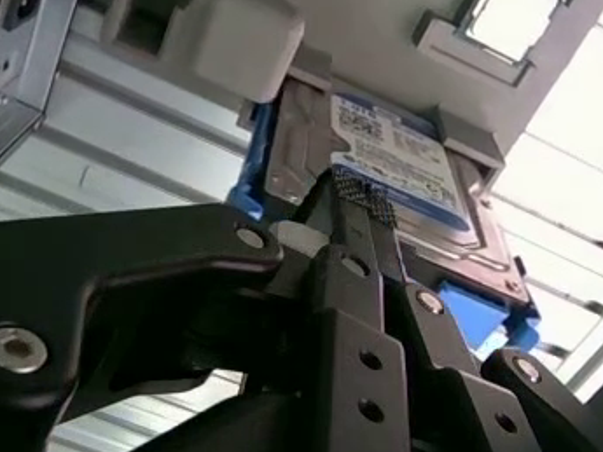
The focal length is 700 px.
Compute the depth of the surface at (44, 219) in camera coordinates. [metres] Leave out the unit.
0.093
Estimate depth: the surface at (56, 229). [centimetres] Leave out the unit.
9.2
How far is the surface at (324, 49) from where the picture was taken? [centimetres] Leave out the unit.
34.9
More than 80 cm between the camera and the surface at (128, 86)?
no
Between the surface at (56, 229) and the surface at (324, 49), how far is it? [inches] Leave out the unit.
10.8
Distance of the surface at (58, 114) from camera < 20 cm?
no
